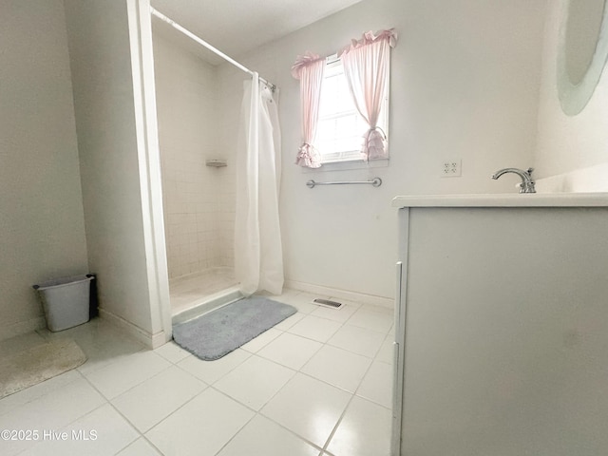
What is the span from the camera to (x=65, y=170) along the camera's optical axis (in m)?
1.63

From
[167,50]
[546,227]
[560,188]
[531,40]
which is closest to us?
[546,227]

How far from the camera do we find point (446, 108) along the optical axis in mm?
1478

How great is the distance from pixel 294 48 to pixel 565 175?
2.10 meters

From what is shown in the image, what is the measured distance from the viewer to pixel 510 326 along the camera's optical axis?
1.76 ft

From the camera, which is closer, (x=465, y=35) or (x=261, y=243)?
(x=465, y=35)

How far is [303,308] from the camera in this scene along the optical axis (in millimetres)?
1807

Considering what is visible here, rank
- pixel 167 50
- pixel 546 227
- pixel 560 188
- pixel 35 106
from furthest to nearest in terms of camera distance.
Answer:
1. pixel 167 50
2. pixel 35 106
3. pixel 560 188
4. pixel 546 227

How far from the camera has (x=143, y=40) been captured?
120 cm

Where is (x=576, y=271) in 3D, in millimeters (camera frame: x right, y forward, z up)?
(576, 478, -92)

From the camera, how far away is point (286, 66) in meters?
2.05

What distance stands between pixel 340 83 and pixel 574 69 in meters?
1.36

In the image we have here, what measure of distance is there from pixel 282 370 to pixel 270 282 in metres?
1.00

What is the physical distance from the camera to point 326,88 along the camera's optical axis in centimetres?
191

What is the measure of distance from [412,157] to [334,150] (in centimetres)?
62

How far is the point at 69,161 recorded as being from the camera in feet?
5.41

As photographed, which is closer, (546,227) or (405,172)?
(546,227)

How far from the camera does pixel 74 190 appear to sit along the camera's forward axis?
5.50 feet

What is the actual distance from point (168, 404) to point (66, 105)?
2091 mm

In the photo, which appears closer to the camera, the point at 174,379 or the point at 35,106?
the point at 174,379

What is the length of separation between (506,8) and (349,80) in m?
0.93

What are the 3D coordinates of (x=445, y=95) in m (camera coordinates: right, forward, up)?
(0.92, 1.48, 0.87)

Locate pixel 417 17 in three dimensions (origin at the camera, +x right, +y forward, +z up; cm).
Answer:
(76, 151, 141)
